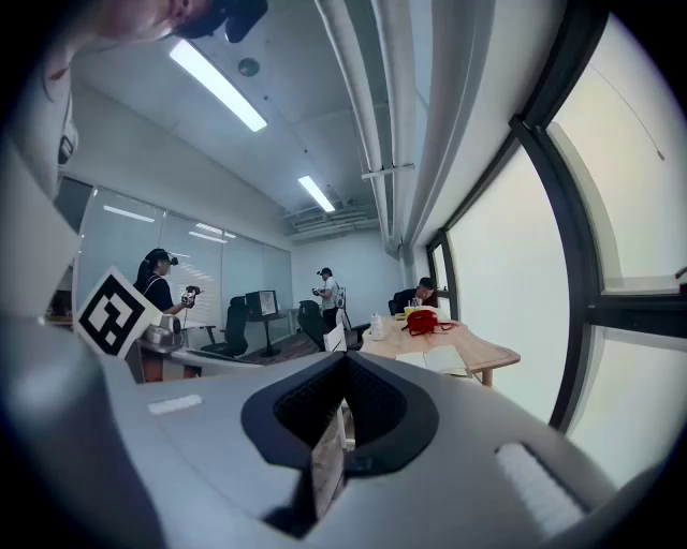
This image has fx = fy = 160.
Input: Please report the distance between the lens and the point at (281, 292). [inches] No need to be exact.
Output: Its depth is about 159in.
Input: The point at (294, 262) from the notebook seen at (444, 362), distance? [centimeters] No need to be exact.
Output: About 468cm, straight-line.
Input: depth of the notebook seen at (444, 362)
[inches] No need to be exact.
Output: I'd say 20in.
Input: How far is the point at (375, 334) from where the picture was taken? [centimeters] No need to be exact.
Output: Roughly 102cm.
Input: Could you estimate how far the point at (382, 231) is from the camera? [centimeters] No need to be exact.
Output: I'd say 264cm.
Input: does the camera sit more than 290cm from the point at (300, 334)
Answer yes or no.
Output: Yes
